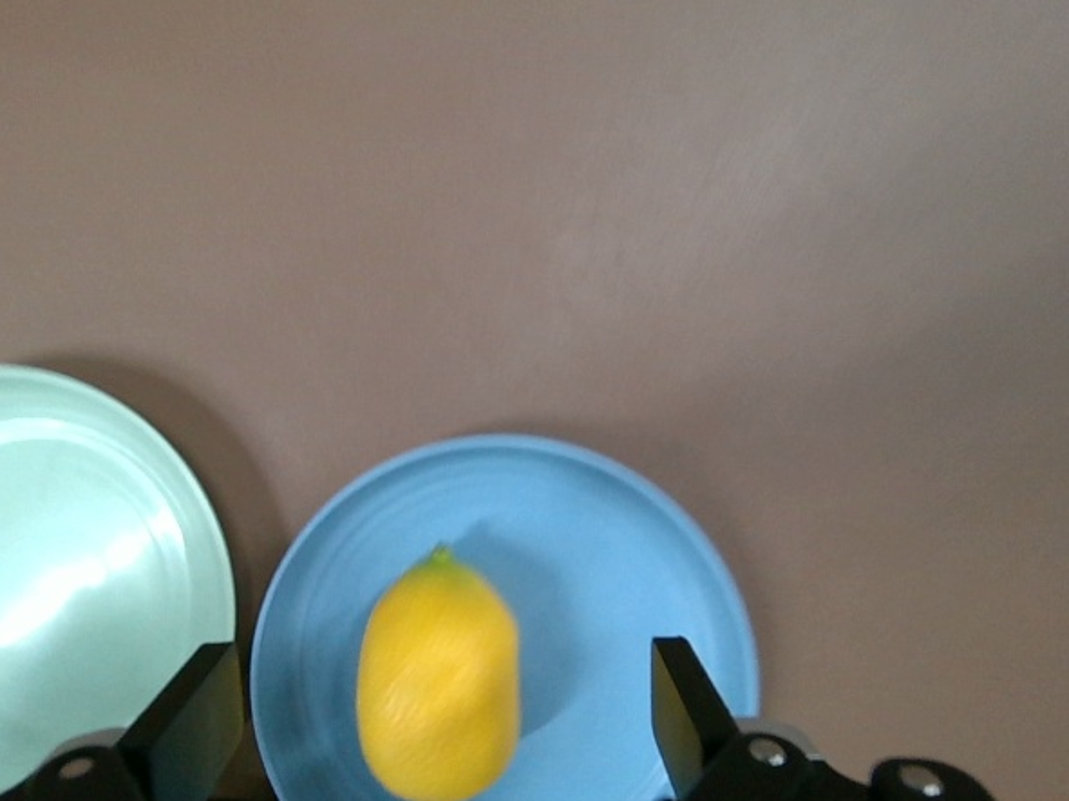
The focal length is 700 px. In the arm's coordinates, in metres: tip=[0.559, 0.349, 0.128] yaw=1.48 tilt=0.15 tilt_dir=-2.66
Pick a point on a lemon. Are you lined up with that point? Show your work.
Lemon: at (440, 706)
Going straight down, the gripper lands at: (489, 541)
Gap right in the picture: about -0.014 m
Gap up in the picture: about -0.047 m
Picture right, in the arm's axes = (cos(yaw), sin(yaw)) = (cos(1.48), sin(1.48)) = (0.091, 0.996)
Picture up, in the arm's axes = (-sin(yaw), cos(yaw)) = (-0.996, 0.091)
Move = gap right * picture right + gap up * picture up = -0.014 * (0.091, 0.996) + (-0.047) * (-0.996, 0.091) = (0.046, -0.018) m
Target = tip + move = (0.559, 0.349) + (0.046, -0.018) = (0.605, 0.331) m
Distance to move = sqrt(0.046^2 + (-0.018)^2) = 0.049 m
Lined up (within 0.02 m)? 0.049 >= 0.02, so no
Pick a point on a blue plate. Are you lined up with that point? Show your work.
Blue plate: at (601, 563)
Going straight down, the gripper lands at: (489, 541)
Gap right in the picture: about 0.045 m
Gap up in the picture: about -0.009 m
Picture right, in the arm's axes = (cos(yaw), sin(yaw)) = (cos(1.48), sin(1.48)) = (0.091, 0.996)
Picture up, in the arm's axes = (-sin(yaw), cos(yaw)) = (-0.996, 0.091)
Move = gap right * picture right + gap up * picture up = 0.045 * (0.091, 0.996) + (-0.009) * (-0.996, 0.091) = (0.013, 0.044) m
Target = tip + move = (0.559, 0.349) + (0.013, 0.044) = (0.572, 0.393) m
Distance to move = sqrt(0.013^2 + 0.044^2) = 0.046 m
Lined up (within 0.02 m)? 0.046 >= 0.02, so no
